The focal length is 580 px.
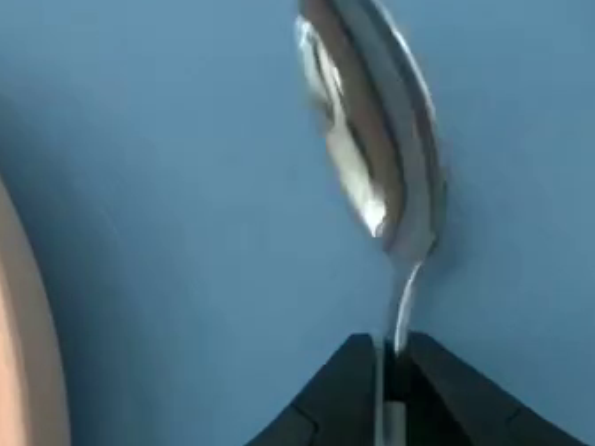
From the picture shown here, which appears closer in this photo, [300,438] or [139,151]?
[300,438]

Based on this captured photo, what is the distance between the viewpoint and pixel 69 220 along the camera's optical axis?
13.8 cm

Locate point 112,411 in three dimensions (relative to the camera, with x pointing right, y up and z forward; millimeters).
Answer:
(-42, -43, 131)

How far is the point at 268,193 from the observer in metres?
0.128

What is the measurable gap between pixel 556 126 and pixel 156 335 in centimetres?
9.7

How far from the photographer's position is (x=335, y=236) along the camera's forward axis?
124 millimetres

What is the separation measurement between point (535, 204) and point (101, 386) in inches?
4.09

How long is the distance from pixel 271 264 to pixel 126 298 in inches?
1.38

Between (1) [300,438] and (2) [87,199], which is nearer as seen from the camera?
(1) [300,438]

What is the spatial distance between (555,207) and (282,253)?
5.8 cm

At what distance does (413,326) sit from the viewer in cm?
11.8

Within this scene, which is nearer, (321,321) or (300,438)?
(300,438)

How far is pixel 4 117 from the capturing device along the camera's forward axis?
145 mm

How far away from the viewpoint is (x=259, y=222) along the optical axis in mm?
128

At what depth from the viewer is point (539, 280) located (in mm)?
114

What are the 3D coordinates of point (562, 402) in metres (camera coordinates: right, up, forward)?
(0.053, -0.036, 0.110)

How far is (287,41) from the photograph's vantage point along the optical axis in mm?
131

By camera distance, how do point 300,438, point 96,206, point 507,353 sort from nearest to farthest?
point 300,438
point 507,353
point 96,206

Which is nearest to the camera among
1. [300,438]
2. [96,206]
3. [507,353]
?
[300,438]

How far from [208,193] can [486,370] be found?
0.071m

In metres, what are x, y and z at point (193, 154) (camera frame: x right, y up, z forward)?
(-0.023, 0.015, 0.133)

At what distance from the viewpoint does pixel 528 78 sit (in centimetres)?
11.9

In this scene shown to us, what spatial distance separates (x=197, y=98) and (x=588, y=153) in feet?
0.280
